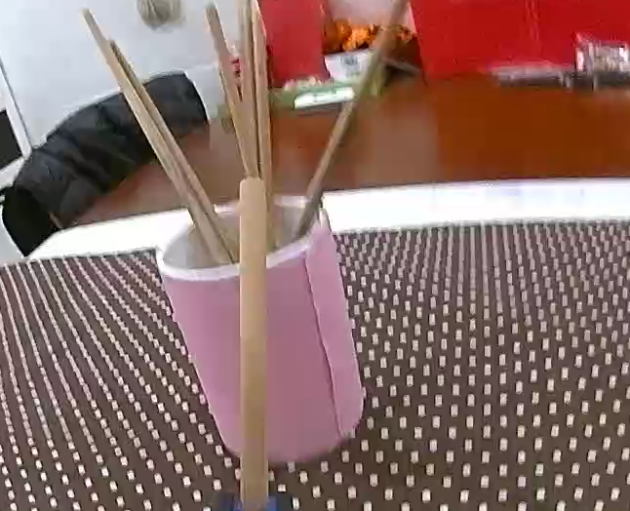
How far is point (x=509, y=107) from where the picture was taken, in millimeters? approximately 771 millimeters
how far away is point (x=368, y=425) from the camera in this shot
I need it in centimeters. approximately 29.8 centimeters
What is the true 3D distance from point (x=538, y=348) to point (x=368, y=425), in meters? approximately 0.108 meters
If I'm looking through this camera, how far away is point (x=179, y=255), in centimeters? approximately 28.4 centimeters
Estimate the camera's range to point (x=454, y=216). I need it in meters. approximately 0.487 meters
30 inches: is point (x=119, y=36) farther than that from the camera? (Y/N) Y
